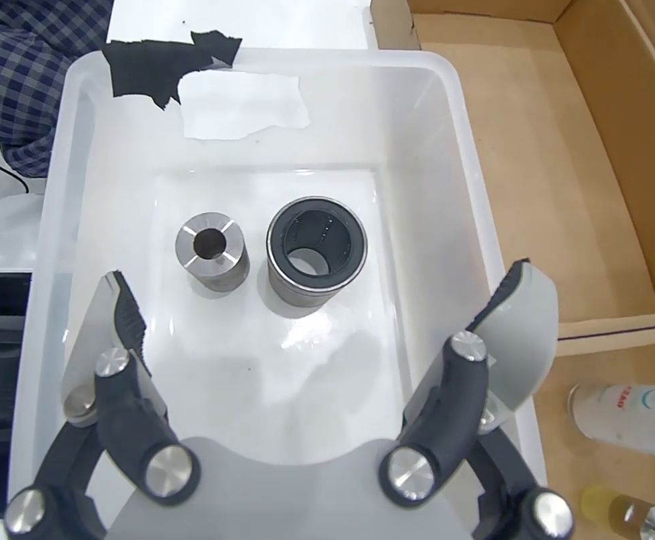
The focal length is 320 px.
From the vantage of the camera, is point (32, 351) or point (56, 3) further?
point (56, 3)

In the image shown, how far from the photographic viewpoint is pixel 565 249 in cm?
26.2

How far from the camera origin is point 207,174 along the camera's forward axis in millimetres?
234

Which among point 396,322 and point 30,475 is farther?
point 396,322

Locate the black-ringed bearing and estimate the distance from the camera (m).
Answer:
[315, 252], 0.223 m

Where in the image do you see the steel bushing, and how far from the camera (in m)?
(211, 252), 0.180 m

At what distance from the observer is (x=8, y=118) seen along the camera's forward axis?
33.5cm

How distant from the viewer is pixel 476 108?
0.930 ft

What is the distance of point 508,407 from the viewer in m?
0.087

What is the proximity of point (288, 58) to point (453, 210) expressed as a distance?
0.113 metres

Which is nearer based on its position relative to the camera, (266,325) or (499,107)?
(266,325)

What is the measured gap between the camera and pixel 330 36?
287 millimetres

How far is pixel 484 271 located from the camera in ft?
0.473

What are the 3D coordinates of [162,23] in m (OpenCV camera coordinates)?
(-0.152, -0.227, 0.265)

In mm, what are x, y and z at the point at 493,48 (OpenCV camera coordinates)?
(163, -217, 304)

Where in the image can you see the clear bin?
(261, 61)

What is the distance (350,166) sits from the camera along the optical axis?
0.823ft

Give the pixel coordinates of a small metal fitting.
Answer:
(633, 516)

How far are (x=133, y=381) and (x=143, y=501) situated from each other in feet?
0.099

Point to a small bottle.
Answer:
[646, 421]

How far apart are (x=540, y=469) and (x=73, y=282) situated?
0.202m

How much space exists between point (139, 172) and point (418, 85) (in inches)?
7.75
